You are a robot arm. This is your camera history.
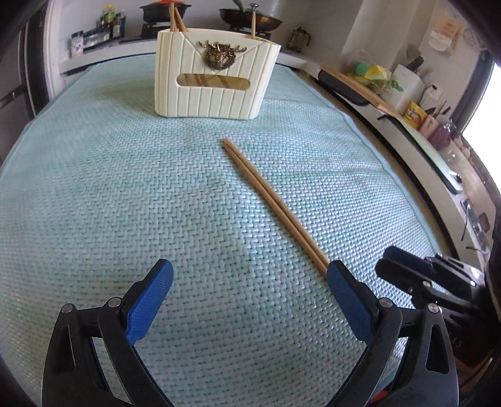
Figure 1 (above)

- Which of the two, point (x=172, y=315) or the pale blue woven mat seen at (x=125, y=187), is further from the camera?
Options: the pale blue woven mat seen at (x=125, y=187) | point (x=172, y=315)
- the pale blue woven mat seen at (x=125, y=187)
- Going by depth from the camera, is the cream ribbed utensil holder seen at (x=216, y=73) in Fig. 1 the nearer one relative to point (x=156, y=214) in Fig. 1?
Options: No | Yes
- No
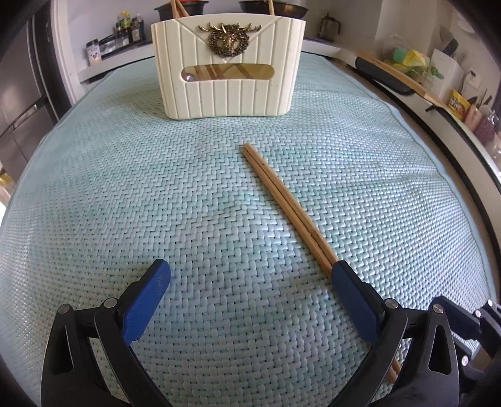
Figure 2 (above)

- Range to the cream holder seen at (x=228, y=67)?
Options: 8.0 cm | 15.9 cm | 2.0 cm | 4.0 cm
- 15.9 cm
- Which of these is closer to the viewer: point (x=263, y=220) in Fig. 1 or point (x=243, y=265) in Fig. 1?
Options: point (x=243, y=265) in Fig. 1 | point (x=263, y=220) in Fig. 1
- point (x=243, y=265) in Fig. 1
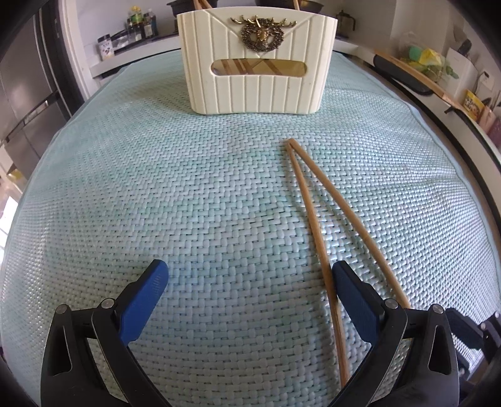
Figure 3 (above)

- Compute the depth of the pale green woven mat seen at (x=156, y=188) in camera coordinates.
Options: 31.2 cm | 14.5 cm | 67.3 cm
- 14.5 cm
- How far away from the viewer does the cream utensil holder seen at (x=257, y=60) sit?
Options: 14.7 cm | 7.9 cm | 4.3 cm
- 14.7 cm
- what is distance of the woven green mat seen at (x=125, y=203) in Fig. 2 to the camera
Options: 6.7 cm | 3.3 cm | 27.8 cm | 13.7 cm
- 13.7 cm
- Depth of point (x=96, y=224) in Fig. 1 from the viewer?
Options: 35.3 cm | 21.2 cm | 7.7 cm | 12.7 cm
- 12.7 cm
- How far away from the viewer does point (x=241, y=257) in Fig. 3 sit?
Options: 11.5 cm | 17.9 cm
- 11.5 cm
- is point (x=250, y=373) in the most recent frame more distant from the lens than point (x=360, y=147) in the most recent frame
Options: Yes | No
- No
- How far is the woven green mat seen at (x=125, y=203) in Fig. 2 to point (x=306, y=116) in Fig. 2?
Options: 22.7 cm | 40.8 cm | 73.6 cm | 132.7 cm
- 22.7 cm
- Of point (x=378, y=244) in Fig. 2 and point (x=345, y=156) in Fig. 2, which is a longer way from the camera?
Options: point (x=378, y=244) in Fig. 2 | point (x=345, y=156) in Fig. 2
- point (x=345, y=156) in Fig. 2
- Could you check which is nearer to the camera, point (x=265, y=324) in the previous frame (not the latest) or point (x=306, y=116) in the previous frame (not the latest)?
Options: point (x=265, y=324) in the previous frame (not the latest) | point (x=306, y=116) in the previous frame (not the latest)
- point (x=265, y=324) in the previous frame (not the latest)
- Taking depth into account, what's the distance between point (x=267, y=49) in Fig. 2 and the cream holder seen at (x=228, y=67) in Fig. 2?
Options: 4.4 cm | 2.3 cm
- 4.4 cm
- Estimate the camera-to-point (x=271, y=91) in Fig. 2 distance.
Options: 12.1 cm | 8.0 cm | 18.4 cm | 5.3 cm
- 18.4 cm
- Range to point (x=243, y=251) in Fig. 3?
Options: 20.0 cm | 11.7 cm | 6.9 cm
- 11.7 cm
